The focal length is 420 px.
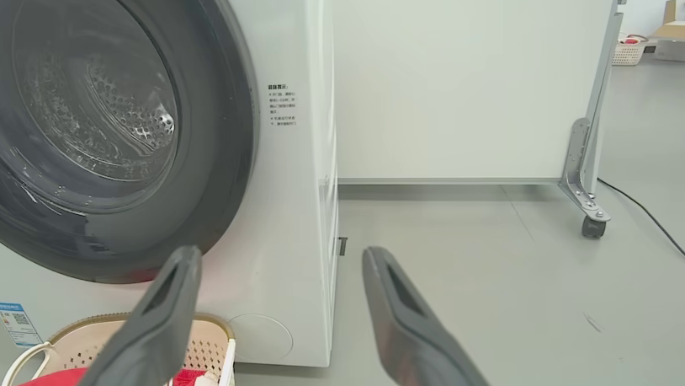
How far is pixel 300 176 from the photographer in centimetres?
46.7

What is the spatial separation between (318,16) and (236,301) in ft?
1.207

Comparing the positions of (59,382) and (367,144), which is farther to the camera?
(367,144)

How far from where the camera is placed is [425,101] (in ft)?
3.355

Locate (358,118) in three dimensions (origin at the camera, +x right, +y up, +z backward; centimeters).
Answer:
(3.4, 18.0, -104.7)

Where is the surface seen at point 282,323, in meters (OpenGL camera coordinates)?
(-0.083, -0.183, -0.570)

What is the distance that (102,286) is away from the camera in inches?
21.33

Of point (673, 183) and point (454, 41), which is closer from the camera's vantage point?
point (454, 41)

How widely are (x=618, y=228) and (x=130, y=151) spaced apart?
104.6 centimetres

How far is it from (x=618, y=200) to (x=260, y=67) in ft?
3.547

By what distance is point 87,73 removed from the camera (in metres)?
0.463

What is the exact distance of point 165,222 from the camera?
1.499 ft

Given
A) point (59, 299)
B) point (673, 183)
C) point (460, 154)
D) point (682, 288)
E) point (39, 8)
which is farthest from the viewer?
point (673, 183)

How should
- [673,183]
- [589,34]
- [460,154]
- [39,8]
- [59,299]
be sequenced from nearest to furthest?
[39,8] → [59,299] → [589,34] → [460,154] → [673,183]

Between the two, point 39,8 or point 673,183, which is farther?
point 673,183

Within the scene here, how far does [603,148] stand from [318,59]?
1335mm

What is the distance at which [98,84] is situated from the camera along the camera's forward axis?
468 millimetres

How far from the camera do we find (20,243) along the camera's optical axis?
0.479 meters

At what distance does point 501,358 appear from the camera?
0.679 m

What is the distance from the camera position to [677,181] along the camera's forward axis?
48.96 inches

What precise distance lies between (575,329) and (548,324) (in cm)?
3.9

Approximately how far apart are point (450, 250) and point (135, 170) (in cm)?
69.1

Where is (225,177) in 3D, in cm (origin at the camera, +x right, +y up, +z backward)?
(-12.1, 1.7, -42.1)
